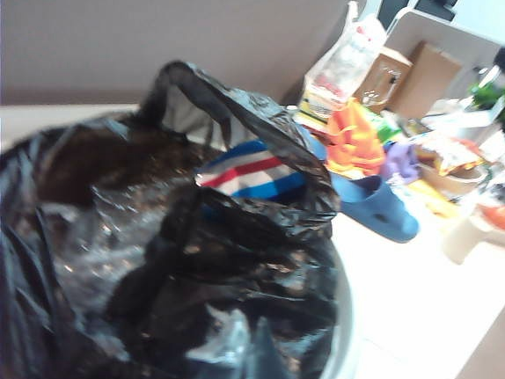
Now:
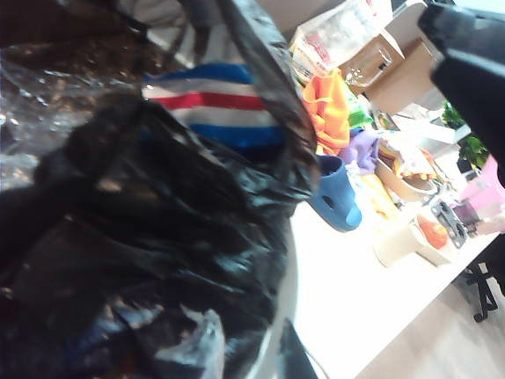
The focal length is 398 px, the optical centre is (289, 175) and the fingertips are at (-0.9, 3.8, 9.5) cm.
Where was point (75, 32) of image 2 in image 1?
[139, 155]
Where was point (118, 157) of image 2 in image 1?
[192, 229]
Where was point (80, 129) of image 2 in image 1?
[167, 217]
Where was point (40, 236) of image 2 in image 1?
[158, 294]
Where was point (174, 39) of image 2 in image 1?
[206, 134]
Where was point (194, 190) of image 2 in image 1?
[247, 236]
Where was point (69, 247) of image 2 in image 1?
[177, 296]
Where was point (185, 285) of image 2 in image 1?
[259, 302]
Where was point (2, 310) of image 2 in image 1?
[146, 346]
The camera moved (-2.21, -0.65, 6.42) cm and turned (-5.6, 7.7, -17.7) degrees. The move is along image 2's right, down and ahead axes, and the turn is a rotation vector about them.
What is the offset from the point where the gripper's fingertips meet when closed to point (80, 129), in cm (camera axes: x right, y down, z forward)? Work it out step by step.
In image 1: (167, 217)
Lens distortion: small
With the camera's turn undone = (167, 217) rotated by (5.6, -7.7, 17.7) degrees = (105, 130)
Disparity in x = 105 - 80 = 25 px
Pixels from centre = 105 - 289 = -184 px
Depth = (focal length * move right - pixels from centre * move ahead) / disparity = (398 * (-2.21) - (-184) * 6.42) / 25 = (-879.58 - (-1181.28)) / 25 = 301.7 / 25 = 12.1 cm
Right of the camera = (x - centre x) * depth / focal length = (80 - 289) * 12.1 / 398 = -6.4 cm
Down from the camera = (y - centre y) * depth / focal length = (129 - 175) * 12.1 / 398 = -1.4 cm
From the fingertips = (right, down, depth) - fingertips = (-6.4, -1.4, 12.1) - (-0.9, 3.8, 9.5) = (-5.5, -5.2, 2.6) cm
Would closing now pinch that exact spot? no
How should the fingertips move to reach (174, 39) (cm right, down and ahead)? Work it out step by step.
In image 1: (206, 134)
Lens distortion: small
With the camera's turn undone = (206, 134) rotated by (5.6, -7.7, 17.7) degrees = (171, 59)
Disparity in y = 59 - 39 = 20 px
Pixels from centre = 59 - 175 = -116 px
Depth = (focal length * move down - pixels from centre * move ahead) / disparity = (398 * (-0.65) - (-116) * 6.42) / 20 = (-258.7 - (-744.72)) / 20 = 486.02 / 20 = 24.3 cm
Right of the camera = (x - centre x) * depth / focal length = (174 - 289) * 24.3 / 398 = -7.0 cm
Down from the camera = (y - centre y) * depth / focal length = (39 - 175) * 24.3 / 398 = -8.3 cm
From the fingertips = (right, down, depth) - fingertips = (-7.0, -8.3, 24.3) - (-0.9, 3.8, 9.5) = (-6.1, -12.1, 14.8) cm
Would closing now pinch that exact spot? no
